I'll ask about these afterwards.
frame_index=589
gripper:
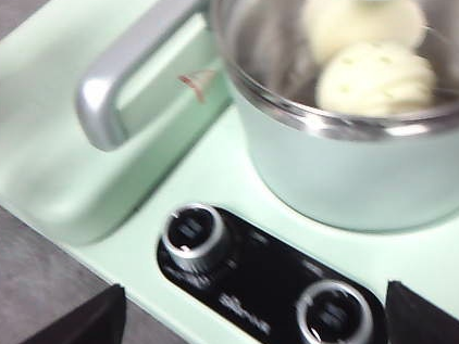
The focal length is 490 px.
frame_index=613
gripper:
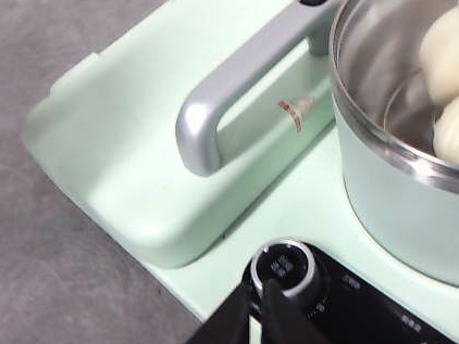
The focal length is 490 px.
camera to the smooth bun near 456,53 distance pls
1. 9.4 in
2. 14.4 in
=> 1. 9.4 in
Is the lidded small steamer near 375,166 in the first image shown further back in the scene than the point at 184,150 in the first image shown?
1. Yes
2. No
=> 2. No
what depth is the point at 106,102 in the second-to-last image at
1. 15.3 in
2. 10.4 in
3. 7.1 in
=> 2. 10.4 in
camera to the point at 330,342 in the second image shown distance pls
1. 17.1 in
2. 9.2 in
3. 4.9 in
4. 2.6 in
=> 2. 9.2 in
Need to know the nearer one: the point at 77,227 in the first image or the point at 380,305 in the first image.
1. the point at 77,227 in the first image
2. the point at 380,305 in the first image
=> 2. the point at 380,305 in the first image
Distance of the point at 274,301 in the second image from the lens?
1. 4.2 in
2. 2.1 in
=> 1. 4.2 in
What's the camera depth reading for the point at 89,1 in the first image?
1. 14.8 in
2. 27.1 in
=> 1. 14.8 in
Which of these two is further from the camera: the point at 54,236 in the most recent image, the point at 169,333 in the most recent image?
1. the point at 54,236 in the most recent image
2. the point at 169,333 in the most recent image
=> 1. the point at 54,236 in the most recent image
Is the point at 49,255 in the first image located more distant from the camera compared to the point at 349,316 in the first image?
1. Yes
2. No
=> 1. Yes
